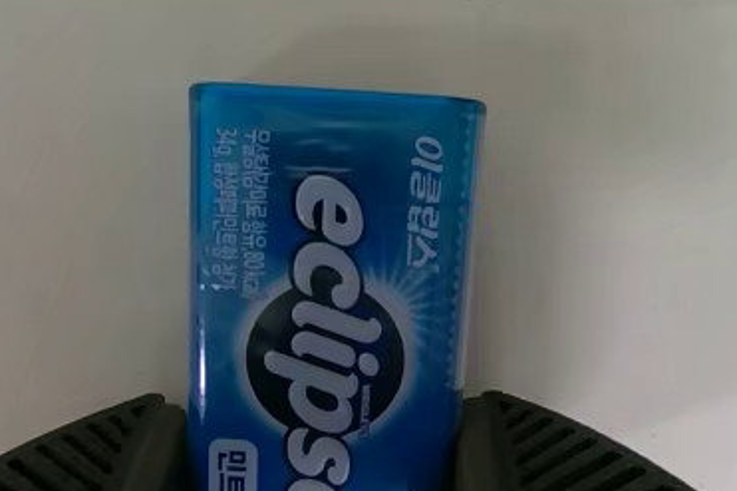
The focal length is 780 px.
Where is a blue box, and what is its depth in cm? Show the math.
Pixel: (332, 193)
Endpoints: (191, 352), (461, 368)
Size in pixels = sqrt((461 - 191)^2 + (368 - 352)^2) = 270 px
True size ≈ 3.7 cm
Distance = focal length * true size / size in pixels = 780 * 3.7 / 270 = 10.7 cm
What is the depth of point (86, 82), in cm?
11.0
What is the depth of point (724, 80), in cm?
11.9
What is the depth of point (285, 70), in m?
0.112
